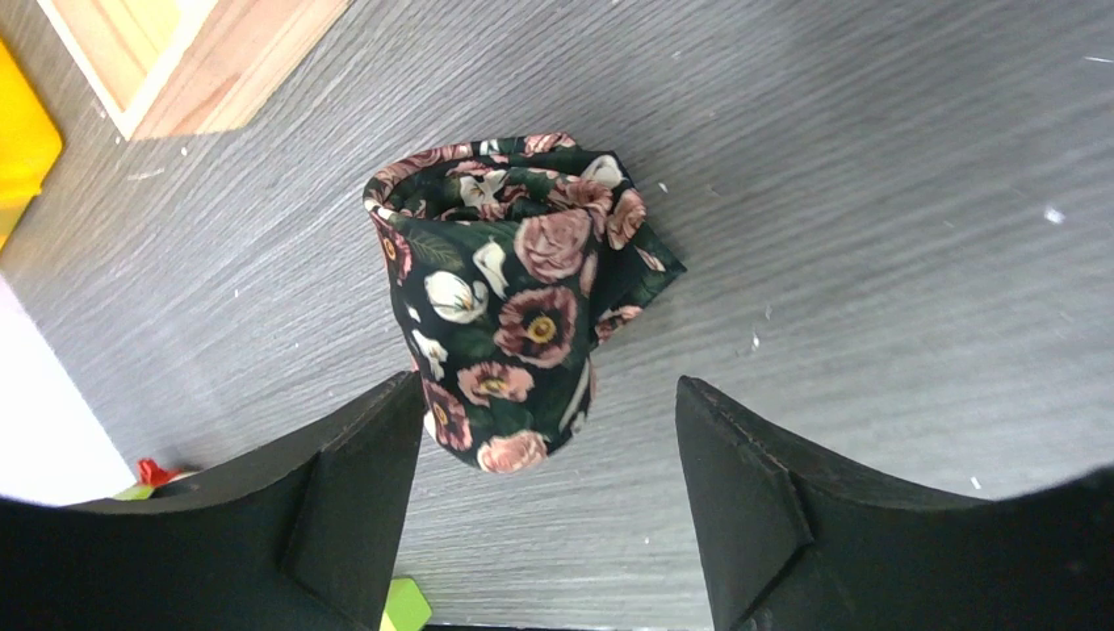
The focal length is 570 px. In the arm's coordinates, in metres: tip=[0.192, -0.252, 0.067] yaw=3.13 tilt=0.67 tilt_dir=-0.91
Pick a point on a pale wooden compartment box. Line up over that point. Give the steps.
Pale wooden compartment box: at (183, 59)
Going straight down, the gripper lands at: (547, 387)
Gap right in the image ≈ -0.134 m
Gap up in the image ≈ 0.082 m
Image right, in the arm's axes = (cos(yaw), sin(yaw)) = (cos(3.13), sin(3.13)) = (-1.000, 0.012)
Image up, in the arm's axes = (-sin(yaw), cos(yaw)) = (-0.012, -1.000)
Move = gap right × image right + gap up × image up = -0.134 × (-1.000, 0.012) + 0.082 × (-0.012, -1.000) = (0.133, -0.084) m
Target = tip + move = (0.192, -0.252) + (0.133, -0.084) = (0.325, -0.336) m
Distance to move = √(0.133² + (-0.084)²) = 0.157 m
Lined up before the move (within 0.02 m)? 0.157 ≥ 0.02, so no
